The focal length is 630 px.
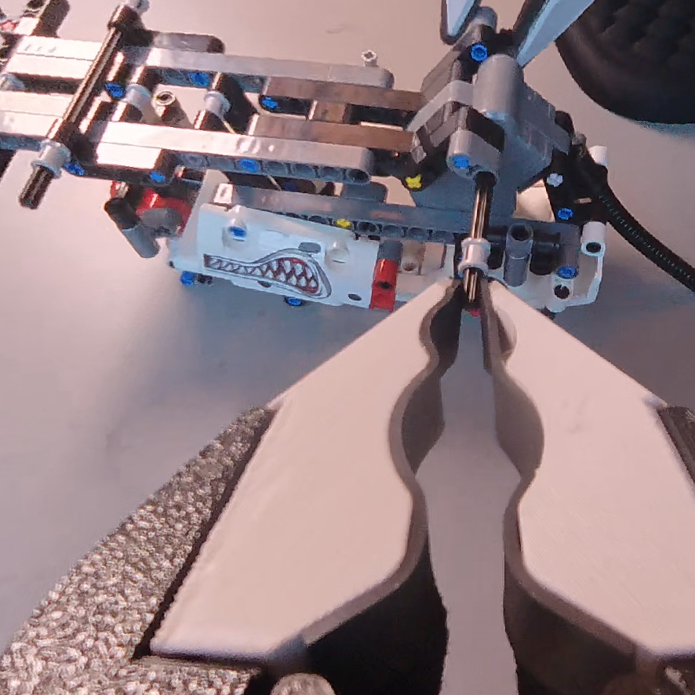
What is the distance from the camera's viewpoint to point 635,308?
0.739 ft

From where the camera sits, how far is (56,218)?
284 mm

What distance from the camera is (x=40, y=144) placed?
0.20 metres

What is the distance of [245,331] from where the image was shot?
247 mm

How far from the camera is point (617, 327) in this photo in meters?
0.22

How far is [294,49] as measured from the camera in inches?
12.33

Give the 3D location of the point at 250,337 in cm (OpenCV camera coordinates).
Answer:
(-3.2, -0.3, 24.6)

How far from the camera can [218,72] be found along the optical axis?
0.20 m

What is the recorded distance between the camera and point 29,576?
219 mm

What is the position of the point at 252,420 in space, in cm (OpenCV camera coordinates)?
(-1.3, 1.1, 9.9)

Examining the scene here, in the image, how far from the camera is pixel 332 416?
9.8 centimetres
